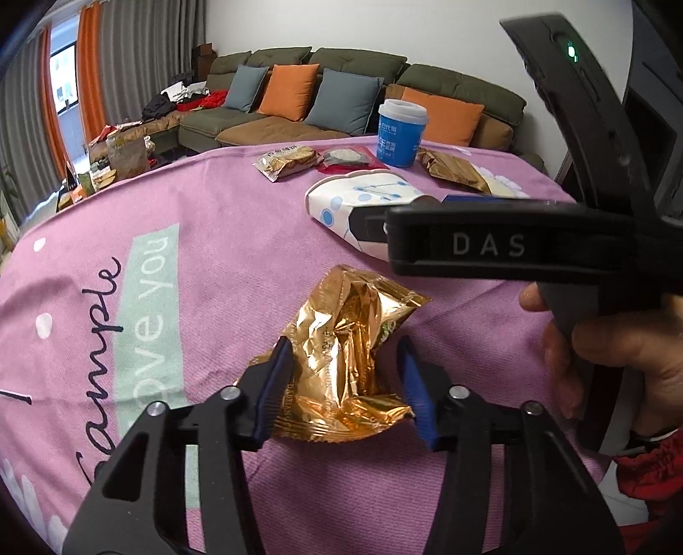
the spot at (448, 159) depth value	11 inches
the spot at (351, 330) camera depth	4 inches
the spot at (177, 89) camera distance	66 inches
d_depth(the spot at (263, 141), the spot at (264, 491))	40 inches
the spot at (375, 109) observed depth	45 inches
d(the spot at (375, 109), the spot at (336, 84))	11 inches
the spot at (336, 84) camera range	45 inches
